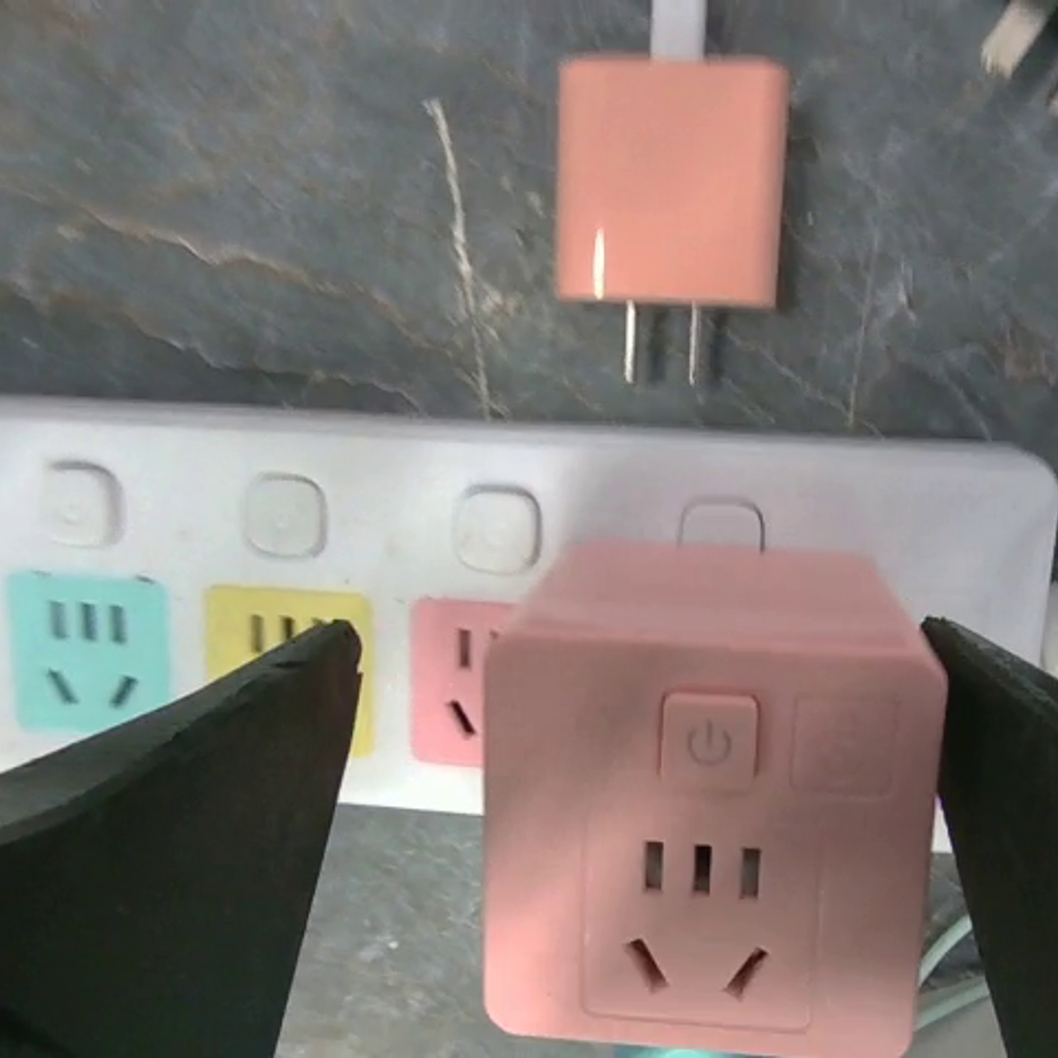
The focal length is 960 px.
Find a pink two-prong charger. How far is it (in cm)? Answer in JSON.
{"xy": [673, 155], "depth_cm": 16.9}
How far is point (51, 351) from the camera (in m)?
0.21
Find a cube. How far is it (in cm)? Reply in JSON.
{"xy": [706, 818], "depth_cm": 11.9}
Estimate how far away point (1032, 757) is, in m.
0.10
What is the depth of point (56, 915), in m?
0.07
